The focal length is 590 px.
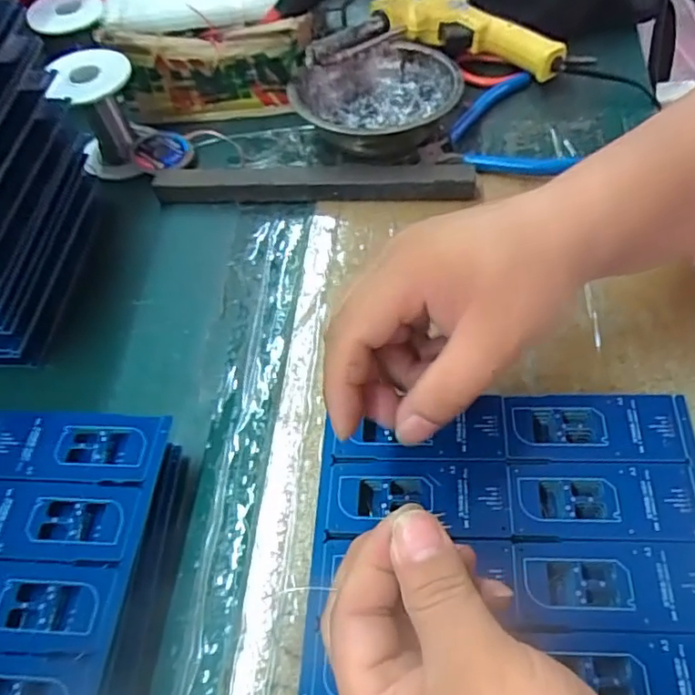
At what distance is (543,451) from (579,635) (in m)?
0.09

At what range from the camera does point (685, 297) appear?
363mm

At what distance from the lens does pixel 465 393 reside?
0.23m

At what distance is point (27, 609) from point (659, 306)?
0.39 meters

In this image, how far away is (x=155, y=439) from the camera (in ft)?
1.03

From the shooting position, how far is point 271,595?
284 mm

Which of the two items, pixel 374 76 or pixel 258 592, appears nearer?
pixel 258 592

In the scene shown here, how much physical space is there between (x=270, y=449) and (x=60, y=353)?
16.4 cm

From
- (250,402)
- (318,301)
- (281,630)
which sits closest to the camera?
(281,630)

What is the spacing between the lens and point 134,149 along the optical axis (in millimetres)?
503

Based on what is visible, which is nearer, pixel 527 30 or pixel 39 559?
pixel 39 559

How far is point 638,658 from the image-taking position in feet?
0.75

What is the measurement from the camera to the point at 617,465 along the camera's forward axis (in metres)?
0.28

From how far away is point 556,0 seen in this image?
0.50 metres

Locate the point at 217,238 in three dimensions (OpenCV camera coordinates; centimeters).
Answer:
(-9.3, -7.7, 44.8)

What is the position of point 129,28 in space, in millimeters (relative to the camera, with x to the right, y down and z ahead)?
(-159, -232, 481)

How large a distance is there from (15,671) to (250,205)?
12.90 inches

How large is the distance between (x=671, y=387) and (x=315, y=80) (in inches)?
14.04

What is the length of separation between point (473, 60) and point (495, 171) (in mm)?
132

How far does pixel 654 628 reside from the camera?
0.24 m

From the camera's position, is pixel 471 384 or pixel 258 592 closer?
pixel 471 384

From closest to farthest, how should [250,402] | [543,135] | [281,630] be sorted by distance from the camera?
[281,630], [250,402], [543,135]

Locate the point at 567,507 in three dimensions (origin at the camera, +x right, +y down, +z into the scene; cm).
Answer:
(10.9, 7.9, 27.4)
